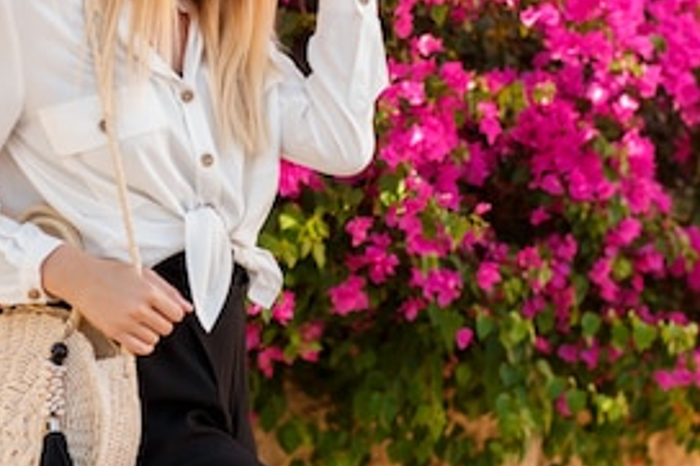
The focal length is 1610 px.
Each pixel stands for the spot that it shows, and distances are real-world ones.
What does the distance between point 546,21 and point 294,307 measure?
0.95 m

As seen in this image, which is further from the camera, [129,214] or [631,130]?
[631,130]

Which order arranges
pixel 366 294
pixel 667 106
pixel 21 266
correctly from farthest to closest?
pixel 667 106 → pixel 366 294 → pixel 21 266

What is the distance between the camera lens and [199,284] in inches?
85.2

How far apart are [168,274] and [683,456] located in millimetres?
3462

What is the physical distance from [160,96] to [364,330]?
1.98 meters

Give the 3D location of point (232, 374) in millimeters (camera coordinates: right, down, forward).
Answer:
(-165, 198, 2268)

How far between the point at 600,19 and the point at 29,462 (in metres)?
2.44

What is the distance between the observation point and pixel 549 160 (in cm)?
420

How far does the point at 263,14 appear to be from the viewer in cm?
238

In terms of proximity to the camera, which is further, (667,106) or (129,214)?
(667,106)

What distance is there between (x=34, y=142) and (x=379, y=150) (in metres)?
1.62

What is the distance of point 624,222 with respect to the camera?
4148 mm

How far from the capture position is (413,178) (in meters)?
3.66

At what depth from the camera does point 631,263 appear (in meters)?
4.27

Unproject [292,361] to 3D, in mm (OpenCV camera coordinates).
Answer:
(-146, 320, 4041)

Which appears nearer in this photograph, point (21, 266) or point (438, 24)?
point (21, 266)

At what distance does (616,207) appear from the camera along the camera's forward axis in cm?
410

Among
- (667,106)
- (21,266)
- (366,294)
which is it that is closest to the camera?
(21,266)

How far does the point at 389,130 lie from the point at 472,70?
587 mm

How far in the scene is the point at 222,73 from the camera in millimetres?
2312

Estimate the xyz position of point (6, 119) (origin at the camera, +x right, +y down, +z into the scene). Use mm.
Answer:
(-448, -147, 2070)

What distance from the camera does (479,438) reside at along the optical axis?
4.60 metres
